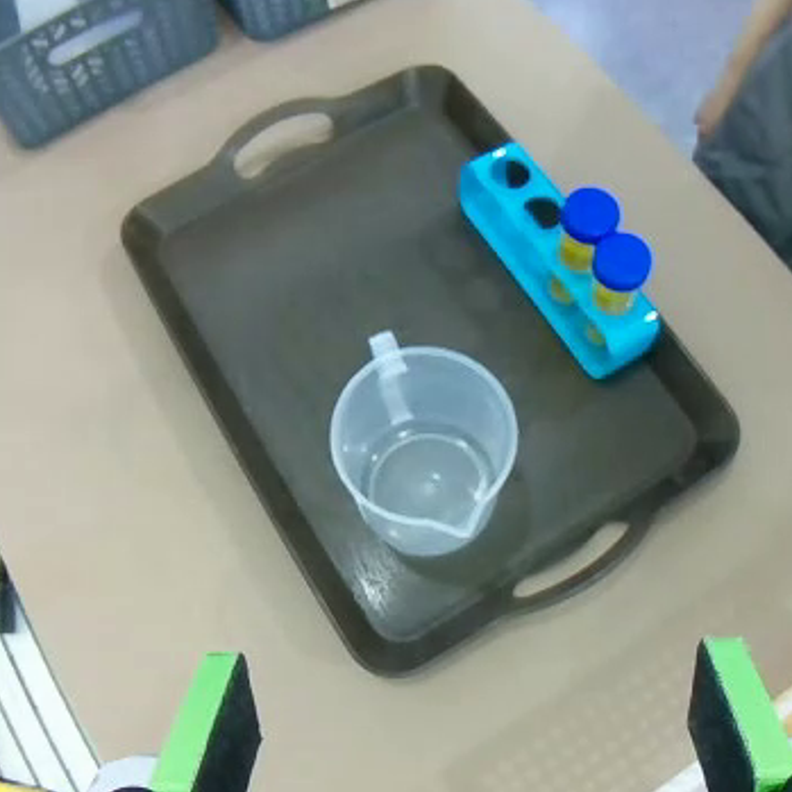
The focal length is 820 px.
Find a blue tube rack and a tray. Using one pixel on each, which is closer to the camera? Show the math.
Blue tube rack: pixel (514, 212), depth ≈ 53.1 cm
Tray: pixel (341, 243), depth ≈ 58.4 cm
Depths: 53.1 < 58.4
Closer to the camera: blue tube rack
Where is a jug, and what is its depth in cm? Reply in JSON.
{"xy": [423, 425], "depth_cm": 50.5}
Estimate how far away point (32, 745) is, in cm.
58.9
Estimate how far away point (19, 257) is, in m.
0.585
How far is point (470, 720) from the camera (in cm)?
48.0
